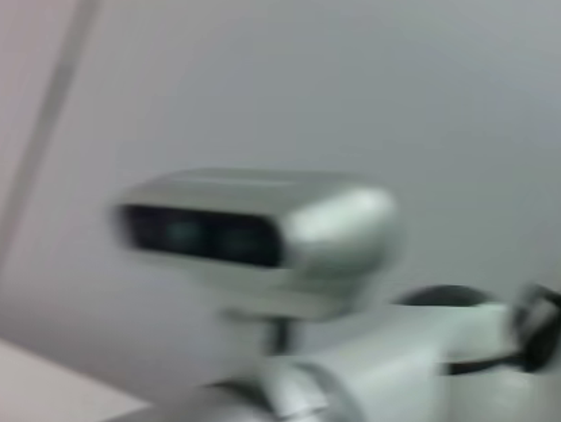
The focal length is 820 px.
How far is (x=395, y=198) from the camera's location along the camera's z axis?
61.9 cm

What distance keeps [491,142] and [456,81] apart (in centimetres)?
5.3

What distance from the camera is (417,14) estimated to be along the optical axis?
0.58 m

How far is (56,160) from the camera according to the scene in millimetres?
612

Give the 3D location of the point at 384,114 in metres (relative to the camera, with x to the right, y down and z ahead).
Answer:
(0.076, -0.071, 0.602)

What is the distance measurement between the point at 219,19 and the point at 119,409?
11.28 inches

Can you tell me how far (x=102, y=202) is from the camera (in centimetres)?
62.0

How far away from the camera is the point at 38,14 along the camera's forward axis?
585 mm

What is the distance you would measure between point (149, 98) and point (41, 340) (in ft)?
0.68

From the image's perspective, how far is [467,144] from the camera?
608mm

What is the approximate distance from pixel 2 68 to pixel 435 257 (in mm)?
342

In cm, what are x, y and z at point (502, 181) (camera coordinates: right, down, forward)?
(16.8, -2.2, 61.6)

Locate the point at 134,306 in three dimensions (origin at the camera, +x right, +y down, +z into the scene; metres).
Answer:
(-0.112, 0.074, 0.640)

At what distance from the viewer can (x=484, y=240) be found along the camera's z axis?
2.061 feet

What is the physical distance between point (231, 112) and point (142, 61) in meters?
0.07

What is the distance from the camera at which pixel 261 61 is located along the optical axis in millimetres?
592

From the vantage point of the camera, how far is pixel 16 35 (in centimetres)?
58.9

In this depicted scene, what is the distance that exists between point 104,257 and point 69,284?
0.115 ft
